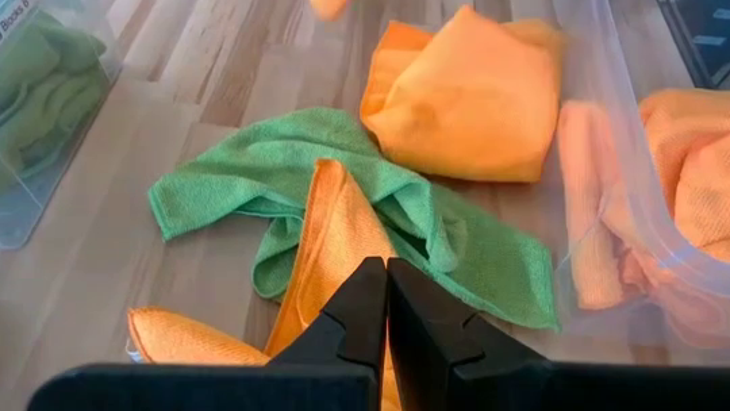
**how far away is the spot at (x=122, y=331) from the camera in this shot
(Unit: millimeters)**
It's roughly 289 millimeters from the lens.

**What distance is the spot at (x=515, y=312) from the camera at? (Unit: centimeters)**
It's roughly 29.5 centimeters from the lens.

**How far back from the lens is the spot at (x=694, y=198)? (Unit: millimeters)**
Around 255 millimeters.

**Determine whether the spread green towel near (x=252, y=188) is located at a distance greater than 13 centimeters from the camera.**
Yep.

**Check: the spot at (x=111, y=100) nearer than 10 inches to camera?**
Nope.

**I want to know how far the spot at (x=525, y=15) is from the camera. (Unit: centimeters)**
50.8 centimeters.

